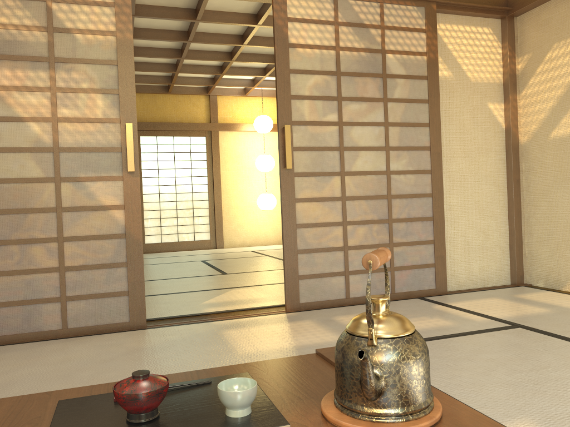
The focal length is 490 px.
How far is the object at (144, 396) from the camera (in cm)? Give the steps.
Endpoints: (113, 388), (168, 388)
Real size ~ 10.2 cm
Size in the image = 168 - 113 = 55 px
Depth = focal length * real size / size in the image = 490 * 10.2 / 55 = 90.9 cm
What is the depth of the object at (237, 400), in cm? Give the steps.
Endpoints: (237, 377), (237, 417)
Real size ~ 7.4 cm
Size in the image = 417 - 377 = 40 px
Depth = focal length * real size / size in the image = 490 * 7.4 / 40 = 90.7 cm
